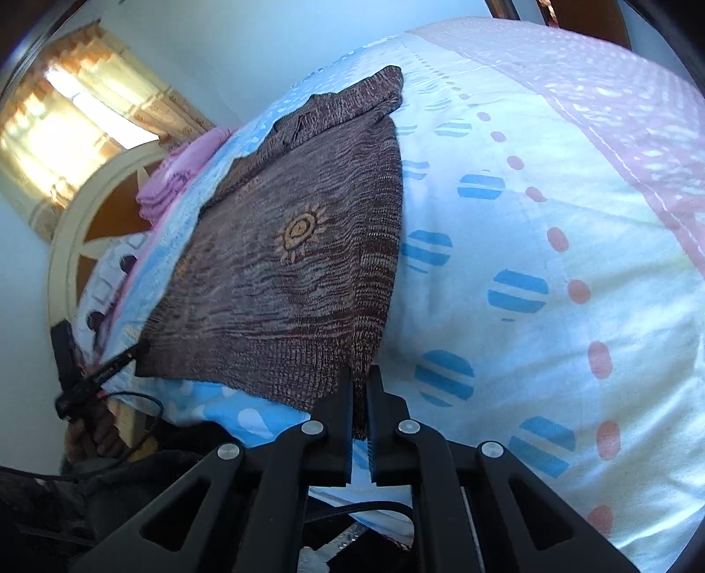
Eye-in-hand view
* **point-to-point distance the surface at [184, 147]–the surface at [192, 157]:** 43.1 centimetres
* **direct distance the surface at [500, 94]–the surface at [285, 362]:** 29.9 centimetres
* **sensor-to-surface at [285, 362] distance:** 16.7 centimetres
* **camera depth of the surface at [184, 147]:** 124.4 centimetres
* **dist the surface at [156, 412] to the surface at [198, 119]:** 218.1 centimetres
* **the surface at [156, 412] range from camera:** 27.8 centimetres
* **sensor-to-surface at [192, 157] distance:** 102.1 centimetres
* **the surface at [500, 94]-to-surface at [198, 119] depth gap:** 129.4 centimetres
